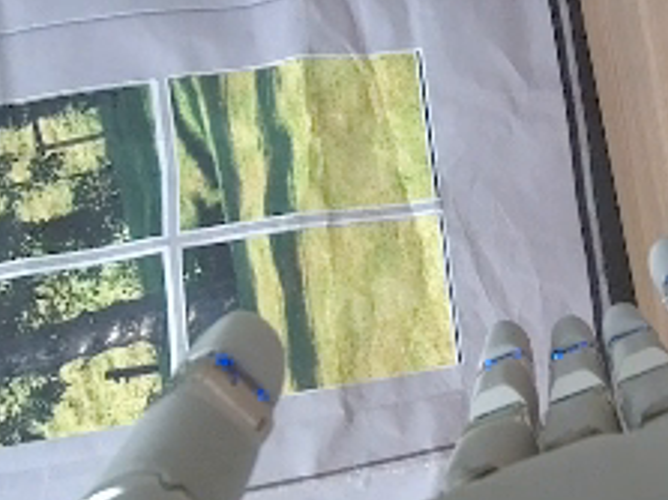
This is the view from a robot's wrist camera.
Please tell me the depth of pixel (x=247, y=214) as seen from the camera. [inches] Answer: Roughly 21.0 inches.
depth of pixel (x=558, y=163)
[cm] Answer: Roughly 50.6 centimeters from the viewpoint.
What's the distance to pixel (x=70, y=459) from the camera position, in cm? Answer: Roughly 54.1 centimeters from the viewpoint.
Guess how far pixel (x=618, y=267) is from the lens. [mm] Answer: Pixel (x=618, y=267) sits about 487 millimeters away.
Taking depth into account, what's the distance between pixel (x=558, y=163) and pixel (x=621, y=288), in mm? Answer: Just about 104 millimeters.
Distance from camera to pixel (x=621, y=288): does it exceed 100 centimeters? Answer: no
